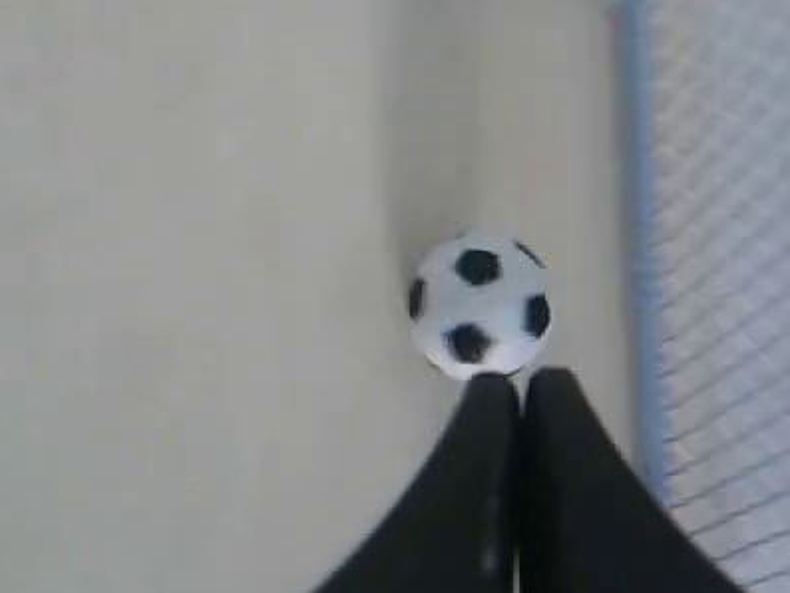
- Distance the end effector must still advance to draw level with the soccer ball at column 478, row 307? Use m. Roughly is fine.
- 0.08 m.
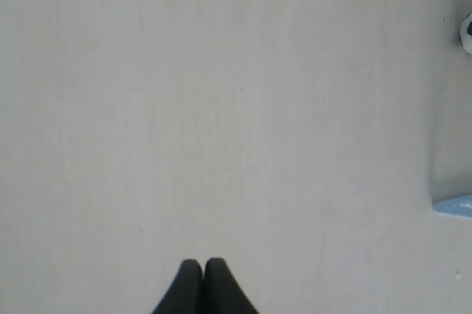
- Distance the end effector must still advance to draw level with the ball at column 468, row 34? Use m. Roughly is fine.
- 0.22 m.
